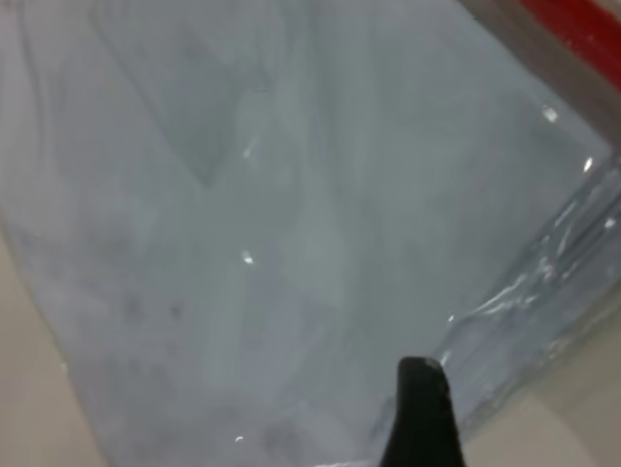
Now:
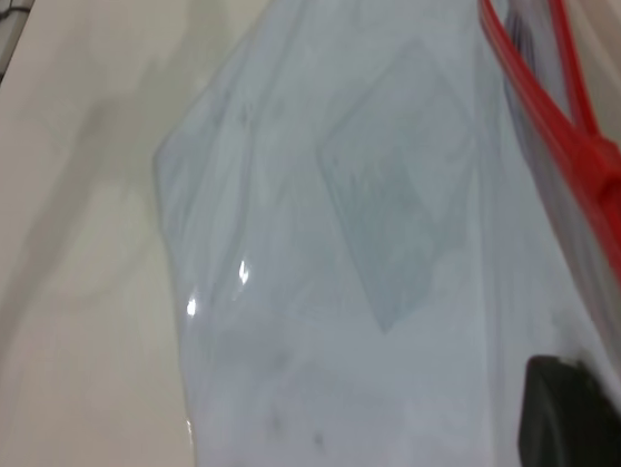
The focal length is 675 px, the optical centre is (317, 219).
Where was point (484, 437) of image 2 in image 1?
[282, 245]
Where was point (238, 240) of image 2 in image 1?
[29, 142]
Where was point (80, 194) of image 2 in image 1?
out of view
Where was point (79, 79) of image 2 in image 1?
out of view
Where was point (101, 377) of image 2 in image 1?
out of view
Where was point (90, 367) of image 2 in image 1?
out of view
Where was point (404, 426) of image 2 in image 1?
[219, 260]
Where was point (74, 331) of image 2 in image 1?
out of view
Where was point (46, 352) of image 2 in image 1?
out of view
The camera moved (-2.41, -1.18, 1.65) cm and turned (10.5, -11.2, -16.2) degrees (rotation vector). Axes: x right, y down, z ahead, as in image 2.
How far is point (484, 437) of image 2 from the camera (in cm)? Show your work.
Same point in image 1: (282, 245)
Lens distortion: small
Corrected for the turn = (282, 245) rotated by (-10.5, 11.2, 16.2) degrees = (390, 378)
Shift in x = 390 - 484 = -94 px
Pixels from centre = 390 - 317 = 73 px
Depth = (focal length · move right - pixels from centre · move ahead) / shift = (675 · (-2.41) - 73 · 1.65) / (-94) = (-1626.75 - 120.45) / (-94) = -1747.2 / (-94) = 18.6 cm
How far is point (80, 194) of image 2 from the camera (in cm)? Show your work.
Same point in image 1: out of view, so can't triangulate
Depth by eye ≈ 47.1 cm
